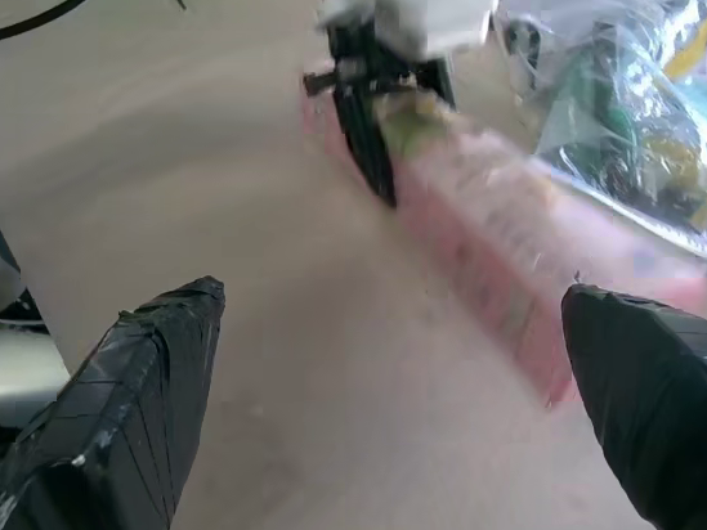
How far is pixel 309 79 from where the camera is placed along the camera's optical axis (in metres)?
0.28

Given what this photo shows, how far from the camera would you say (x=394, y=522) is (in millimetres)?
204

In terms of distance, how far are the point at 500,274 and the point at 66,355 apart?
0.21 meters

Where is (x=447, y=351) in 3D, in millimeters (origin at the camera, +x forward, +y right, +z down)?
(256, 47, 43)

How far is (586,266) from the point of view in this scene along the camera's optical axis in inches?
8.56

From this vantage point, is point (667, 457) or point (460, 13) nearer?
point (667, 457)

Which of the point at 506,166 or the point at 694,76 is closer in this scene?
the point at 506,166

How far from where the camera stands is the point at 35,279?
0.885ft

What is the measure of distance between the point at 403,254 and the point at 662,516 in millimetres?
220

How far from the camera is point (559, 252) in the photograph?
0.735 ft

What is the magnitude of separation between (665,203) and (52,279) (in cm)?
35.3

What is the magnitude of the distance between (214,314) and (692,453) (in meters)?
0.08

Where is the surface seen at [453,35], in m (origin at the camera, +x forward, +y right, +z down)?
(0.199, 0.040, -0.091)

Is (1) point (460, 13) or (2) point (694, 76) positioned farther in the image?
(2) point (694, 76)

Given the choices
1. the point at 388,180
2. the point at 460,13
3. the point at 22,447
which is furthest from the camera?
the point at 388,180

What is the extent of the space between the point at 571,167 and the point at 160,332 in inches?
11.41

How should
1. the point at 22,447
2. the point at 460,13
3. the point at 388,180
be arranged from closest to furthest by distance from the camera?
the point at 22,447
the point at 460,13
the point at 388,180

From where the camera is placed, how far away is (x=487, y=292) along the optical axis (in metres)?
0.25

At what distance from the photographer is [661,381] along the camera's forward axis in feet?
0.24

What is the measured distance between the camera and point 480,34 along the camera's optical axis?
0.20 m

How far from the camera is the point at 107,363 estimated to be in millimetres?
66

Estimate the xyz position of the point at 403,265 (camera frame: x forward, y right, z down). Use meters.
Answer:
(0.284, 0.028, 0.000)
